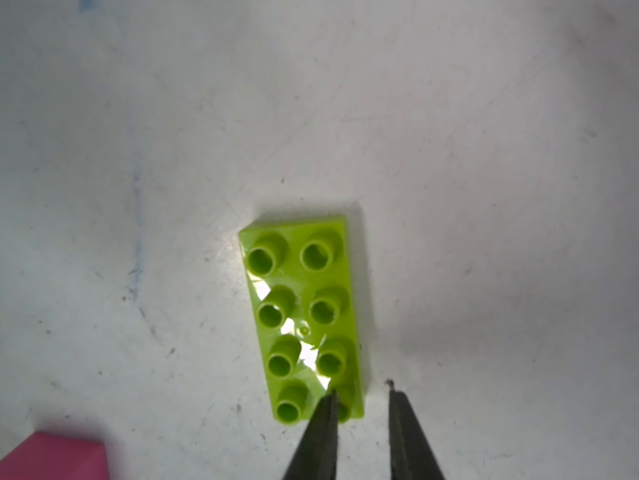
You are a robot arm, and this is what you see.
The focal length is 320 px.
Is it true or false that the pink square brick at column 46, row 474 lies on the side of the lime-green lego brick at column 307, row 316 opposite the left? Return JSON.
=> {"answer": "false"}
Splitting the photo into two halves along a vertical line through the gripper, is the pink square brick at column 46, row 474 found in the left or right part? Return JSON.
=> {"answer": "left"}
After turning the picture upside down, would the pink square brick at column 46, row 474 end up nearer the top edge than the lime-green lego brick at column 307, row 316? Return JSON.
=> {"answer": "yes"}
